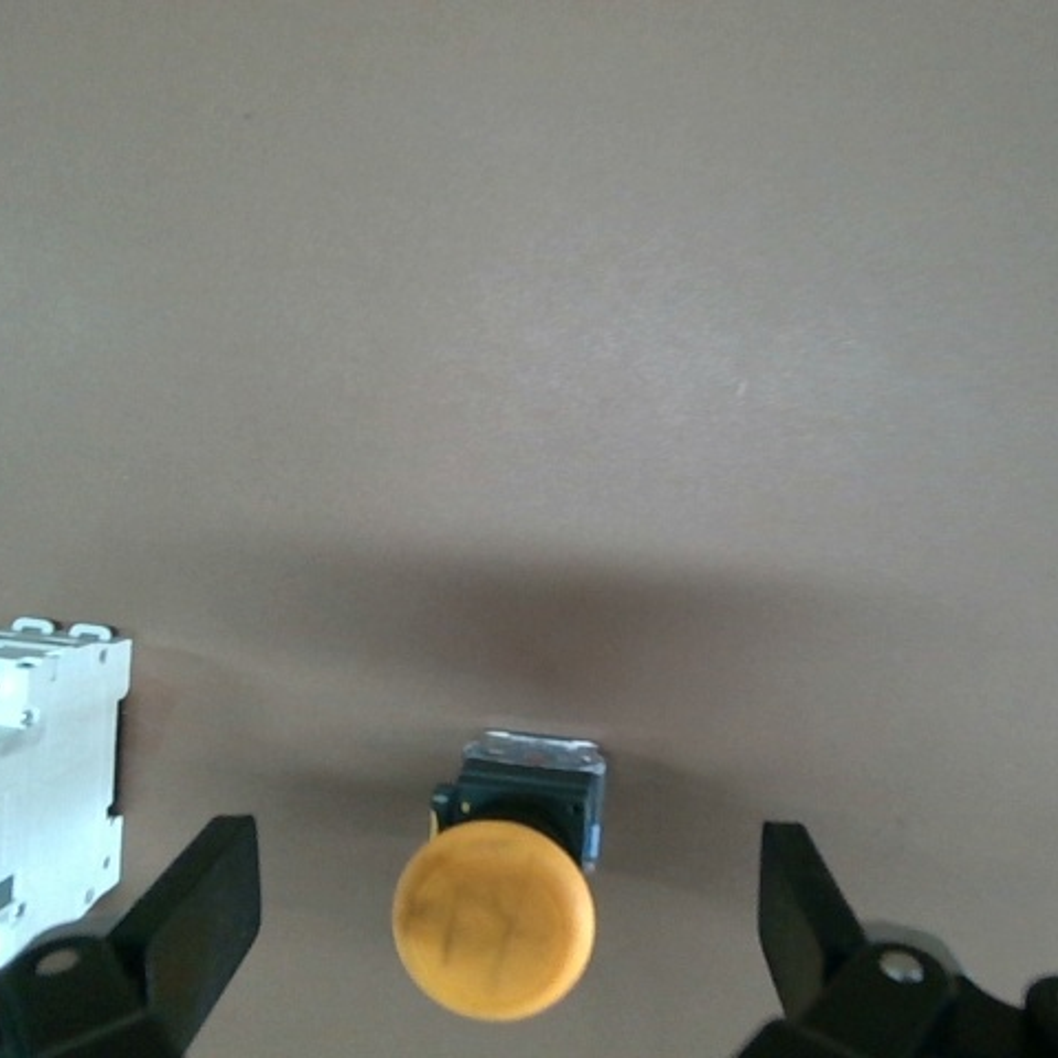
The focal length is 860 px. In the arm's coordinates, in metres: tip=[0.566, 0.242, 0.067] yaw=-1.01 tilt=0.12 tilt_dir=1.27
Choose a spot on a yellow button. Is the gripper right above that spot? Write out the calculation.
Yellow button: at (494, 922)
Going straight down, the gripper lands at: (518, 842)
Offset right in the image ≈ -0.004 m
Offset up in the image ≈ -0.014 m
Image right, in the arm's axes = (cos(yaw), sin(yaw)) = (cos(-1.01), sin(-1.01)) = (0.532, -0.847)
Image up, in the arm's axes = (-sin(yaw), cos(yaw)) = (0.847, 0.532)
Move = offset right * image right + offset up * image up = -0.004 * (0.532, -0.847) + (-0.014) * (0.847, 0.532) = (-0.014, -0.004) m
Target = tip + move = (0.566, 0.242) + (-0.014, -0.004) = (0.552, 0.238) m
Length of the move = sqrt((-0.014)^2 + (-0.004)^2) = 0.015 m
Lined up (within 0.02 m)? 0.015 < 0.02, so yes
